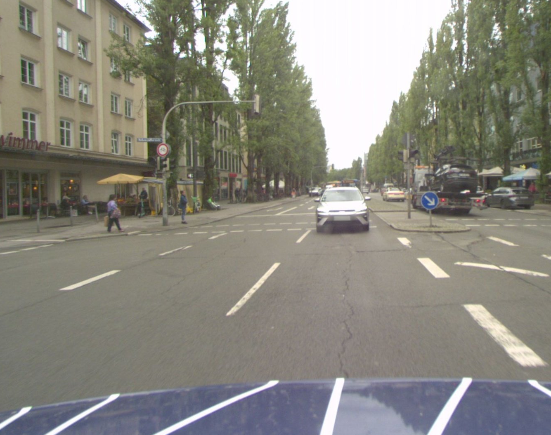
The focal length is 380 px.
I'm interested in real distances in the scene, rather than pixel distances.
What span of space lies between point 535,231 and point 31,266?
14.5 metres

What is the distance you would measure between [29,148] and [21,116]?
2.52 m

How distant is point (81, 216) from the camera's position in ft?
84.9

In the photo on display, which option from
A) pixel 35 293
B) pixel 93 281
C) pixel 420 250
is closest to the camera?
pixel 35 293

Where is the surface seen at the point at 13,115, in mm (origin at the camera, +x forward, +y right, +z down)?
(22200, -13309, -5468)

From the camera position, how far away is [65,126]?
26.1 m

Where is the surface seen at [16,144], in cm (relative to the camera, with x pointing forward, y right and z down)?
(2086, -1229, -369)

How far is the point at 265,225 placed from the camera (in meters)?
17.3

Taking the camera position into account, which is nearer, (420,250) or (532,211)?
(420,250)

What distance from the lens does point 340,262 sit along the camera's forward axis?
802 centimetres

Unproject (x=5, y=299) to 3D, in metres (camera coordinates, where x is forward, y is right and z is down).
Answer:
(7.15, -4.24, 1.30)

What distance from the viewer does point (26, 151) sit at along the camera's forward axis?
2313 cm

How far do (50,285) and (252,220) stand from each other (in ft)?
41.9

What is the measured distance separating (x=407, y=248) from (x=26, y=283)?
26.6ft

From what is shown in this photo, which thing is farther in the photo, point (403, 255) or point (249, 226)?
point (249, 226)

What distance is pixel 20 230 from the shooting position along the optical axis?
18.7 meters

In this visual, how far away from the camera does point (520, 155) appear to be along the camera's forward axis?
37.4 meters

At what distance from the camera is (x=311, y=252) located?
31.6 feet

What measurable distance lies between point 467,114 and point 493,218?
28239 millimetres

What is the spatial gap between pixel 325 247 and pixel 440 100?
51.2 metres

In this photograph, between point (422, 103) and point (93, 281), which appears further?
point (422, 103)

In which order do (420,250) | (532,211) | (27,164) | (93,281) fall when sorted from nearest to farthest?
(93,281) < (420,250) < (532,211) < (27,164)

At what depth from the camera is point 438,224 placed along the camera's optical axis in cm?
1403
